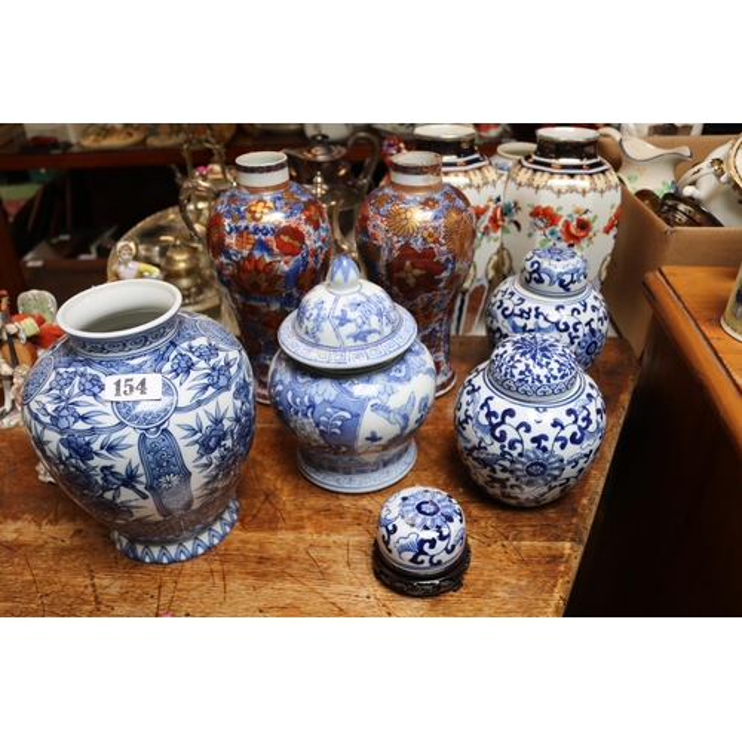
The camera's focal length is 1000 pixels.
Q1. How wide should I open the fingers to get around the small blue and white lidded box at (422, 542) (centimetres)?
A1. I'd put it at 8.3 centimetres.

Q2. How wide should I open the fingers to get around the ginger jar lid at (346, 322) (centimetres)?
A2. I'd put it at 12.4 centimetres.

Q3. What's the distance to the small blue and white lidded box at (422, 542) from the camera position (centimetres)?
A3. Approximately 87.3 centimetres.

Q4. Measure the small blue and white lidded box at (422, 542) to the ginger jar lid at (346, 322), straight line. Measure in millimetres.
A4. Best guess: 208 millimetres.

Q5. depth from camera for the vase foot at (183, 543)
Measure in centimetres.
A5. I'd estimate 93.7 centimetres.

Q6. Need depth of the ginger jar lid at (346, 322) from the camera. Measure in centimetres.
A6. Roughly 91.3 centimetres from the viewpoint.

